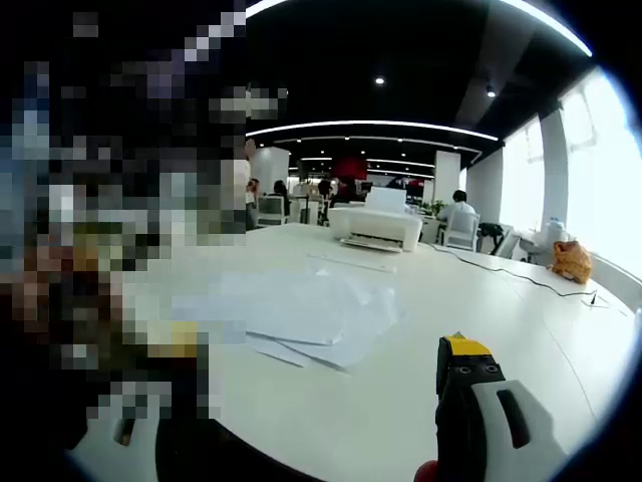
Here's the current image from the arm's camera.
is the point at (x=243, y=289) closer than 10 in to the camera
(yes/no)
no

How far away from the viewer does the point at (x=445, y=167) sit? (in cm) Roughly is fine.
465 cm

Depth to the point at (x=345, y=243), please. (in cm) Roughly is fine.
93 cm

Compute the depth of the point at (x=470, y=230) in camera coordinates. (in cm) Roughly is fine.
225 cm

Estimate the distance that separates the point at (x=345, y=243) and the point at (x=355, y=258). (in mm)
217 mm

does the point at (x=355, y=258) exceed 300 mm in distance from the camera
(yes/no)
yes

